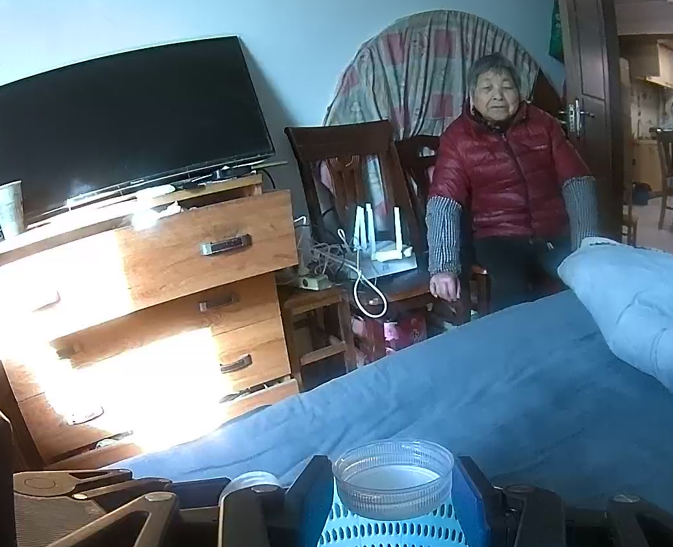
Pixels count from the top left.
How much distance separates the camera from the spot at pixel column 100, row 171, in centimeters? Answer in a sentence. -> The camera sees the spot at pixel column 100, row 171 at a depth of 128.7 cm.
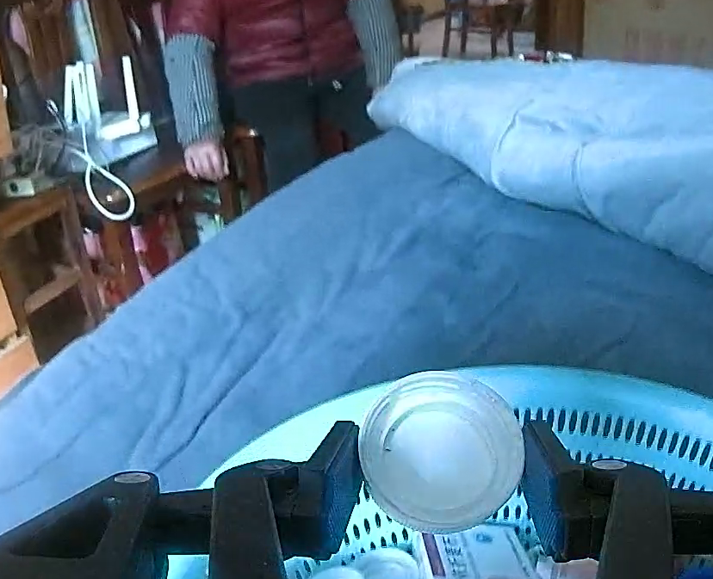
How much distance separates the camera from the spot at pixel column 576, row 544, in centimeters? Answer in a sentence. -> The camera sees the spot at pixel column 576, row 544 at a depth of 9.5 cm.
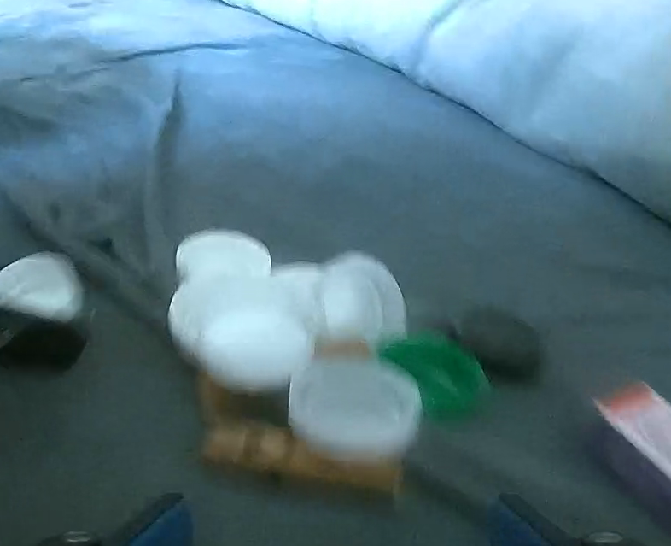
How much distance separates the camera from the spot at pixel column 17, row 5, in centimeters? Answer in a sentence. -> The camera sees the spot at pixel column 17, row 5 at a depth of 78.2 cm.
